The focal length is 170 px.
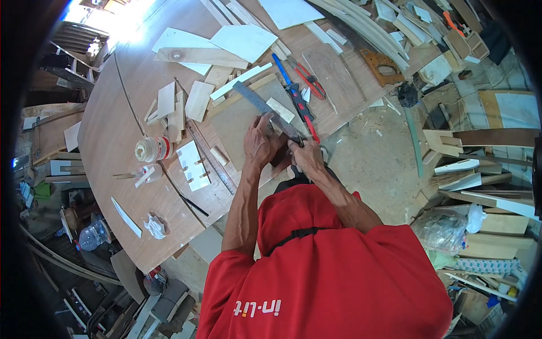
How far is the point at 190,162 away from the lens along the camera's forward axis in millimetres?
534

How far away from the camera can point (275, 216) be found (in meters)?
0.47

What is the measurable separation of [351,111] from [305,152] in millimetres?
196

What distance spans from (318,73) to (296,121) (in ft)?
0.53

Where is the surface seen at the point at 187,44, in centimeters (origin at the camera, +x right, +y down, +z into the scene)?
(-33.3, -46.6, 42.1)

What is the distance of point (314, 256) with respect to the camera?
252mm

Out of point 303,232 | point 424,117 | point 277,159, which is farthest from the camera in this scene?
point 424,117

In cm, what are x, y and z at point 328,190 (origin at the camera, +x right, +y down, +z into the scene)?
(11.1, 3.4, 39.0)

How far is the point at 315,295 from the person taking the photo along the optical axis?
0.18 m

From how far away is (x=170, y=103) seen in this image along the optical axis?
479 mm

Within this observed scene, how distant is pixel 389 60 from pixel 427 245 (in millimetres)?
1622

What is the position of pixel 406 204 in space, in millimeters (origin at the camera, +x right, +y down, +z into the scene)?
(1186, 273, 1307)

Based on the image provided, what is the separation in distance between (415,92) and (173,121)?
1.68 m

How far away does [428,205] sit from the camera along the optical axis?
50.16 inches

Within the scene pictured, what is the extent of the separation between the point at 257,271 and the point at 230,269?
6.6 cm

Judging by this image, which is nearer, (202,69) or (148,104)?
(202,69)

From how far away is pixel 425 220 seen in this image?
1.18 meters

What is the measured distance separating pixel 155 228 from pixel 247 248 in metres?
0.49

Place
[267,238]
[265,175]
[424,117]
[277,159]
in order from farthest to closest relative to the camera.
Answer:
[424,117] > [265,175] > [277,159] > [267,238]

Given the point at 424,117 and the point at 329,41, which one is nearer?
the point at 329,41

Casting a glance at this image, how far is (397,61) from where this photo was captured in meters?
0.38

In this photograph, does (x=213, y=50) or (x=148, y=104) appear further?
(x=148, y=104)

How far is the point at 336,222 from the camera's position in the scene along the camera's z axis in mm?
387
